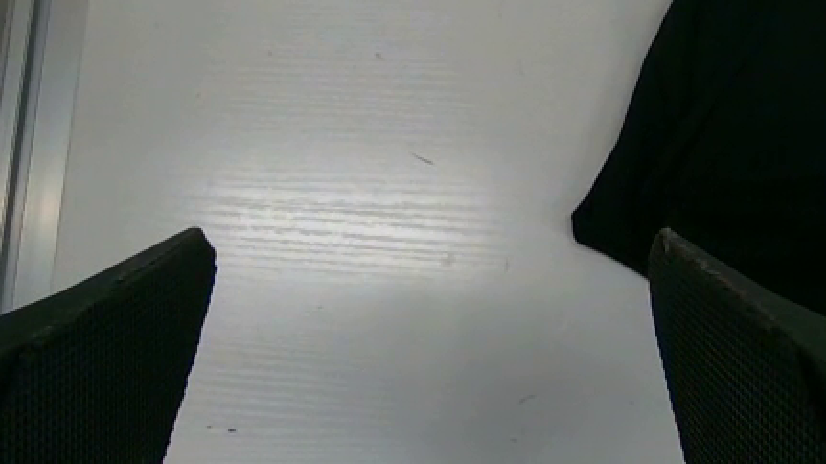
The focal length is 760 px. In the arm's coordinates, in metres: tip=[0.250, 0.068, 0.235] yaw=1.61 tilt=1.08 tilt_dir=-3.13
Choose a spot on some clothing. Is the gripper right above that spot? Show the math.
Clothing: pixel (802, 121)
Where the gripper would land: (418, 281)
Error right in the image ~ 0.192 m
Error up in the image ~ 0.081 m
Image right, in the arm's axes = (cos(yaw), sin(yaw)) = (cos(1.61), sin(1.61)) = (-0.039, 0.999)
Image up, in the arm's axes = (-sin(yaw), cos(yaw)) = (-0.999, -0.039)
Move = error right * image right + error up * image up = 0.192 * (-0.039, 0.999) + 0.081 * (-0.999, -0.039) = (-0.088, 0.189) m
Goal = tip + move = (0.250, 0.068) + (-0.088, 0.189) = (0.162, 0.257) m
Distance to move = sqrt((-0.088)**2 + 0.189**2) = 0.208 m
Lined up (within 0.02 m)? 0.208 >= 0.02, so no
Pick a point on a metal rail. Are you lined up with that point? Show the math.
Metal rail: pixel (35, 73)
Where the gripper would land: (418, 281)
Error right in the image ~ -0.193 m
Error up in the image ~ 0.100 m
Image right, in the arm's axes = (cos(yaw), sin(yaw)) = (cos(1.61), sin(1.61)) = (-0.039, 0.999)
Image up, in the arm's axes = (-sin(yaw), cos(yaw)) = (-0.999, -0.039)
Move = error right * image right + error up * image up = -0.193 * (-0.039, 0.999) + 0.100 * (-0.999, -0.039) = (-0.092, -0.197) m
Goal = tip + move = (0.250, 0.068) + (-0.092, -0.197) = (0.158, -0.129) m
Distance to move = sqrt((-0.092)**2 + (-0.197)**2) = 0.217 m
Lined up (within 0.02 m)? 0.217 >= 0.02, so no
